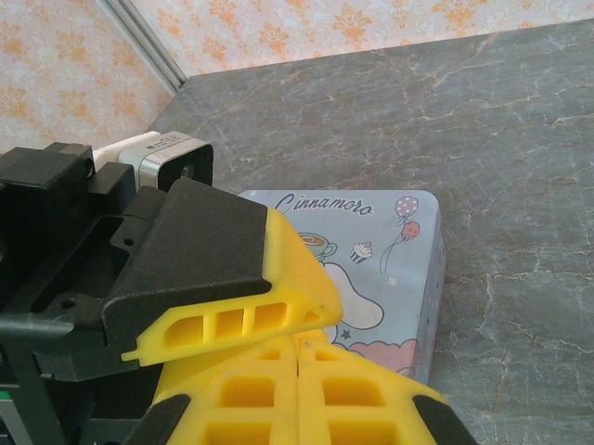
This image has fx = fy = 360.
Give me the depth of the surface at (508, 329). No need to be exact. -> 24 cm
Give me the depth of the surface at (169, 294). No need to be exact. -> 8 cm
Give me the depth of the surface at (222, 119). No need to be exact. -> 57 cm
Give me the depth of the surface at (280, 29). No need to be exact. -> 57 cm
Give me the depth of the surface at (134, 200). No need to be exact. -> 12 cm
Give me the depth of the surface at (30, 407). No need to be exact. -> 9 cm
